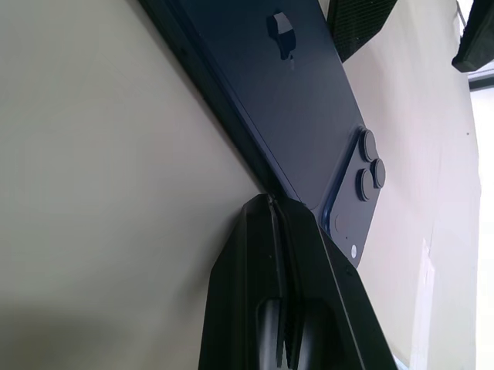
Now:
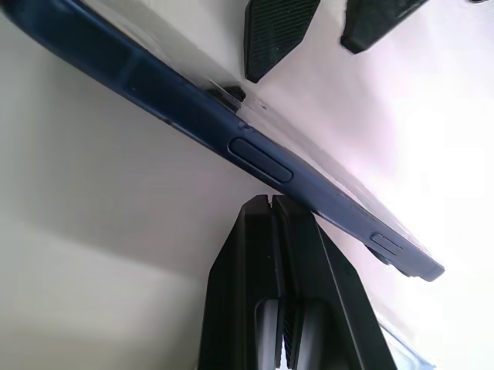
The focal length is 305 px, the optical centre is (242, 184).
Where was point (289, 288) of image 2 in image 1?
on the gripper
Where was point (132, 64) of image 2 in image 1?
moved
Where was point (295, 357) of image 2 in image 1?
on the gripper
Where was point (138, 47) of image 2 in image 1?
moved
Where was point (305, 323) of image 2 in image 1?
on the gripper
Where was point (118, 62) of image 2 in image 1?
moved
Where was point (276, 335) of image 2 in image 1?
on the gripper
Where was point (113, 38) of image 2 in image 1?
moved
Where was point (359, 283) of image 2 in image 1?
on the gripper
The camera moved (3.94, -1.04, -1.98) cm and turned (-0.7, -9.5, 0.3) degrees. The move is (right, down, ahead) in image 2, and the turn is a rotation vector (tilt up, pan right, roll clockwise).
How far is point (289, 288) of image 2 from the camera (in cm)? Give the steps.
Same point in image 1: it moves with the camera, so can't triangulate
Depth by eye ≈ 5.9 cm
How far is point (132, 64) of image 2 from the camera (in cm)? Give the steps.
Same point in image 1: it moved, so can't triangulate
Depth by eye ≈ 6.4 cm
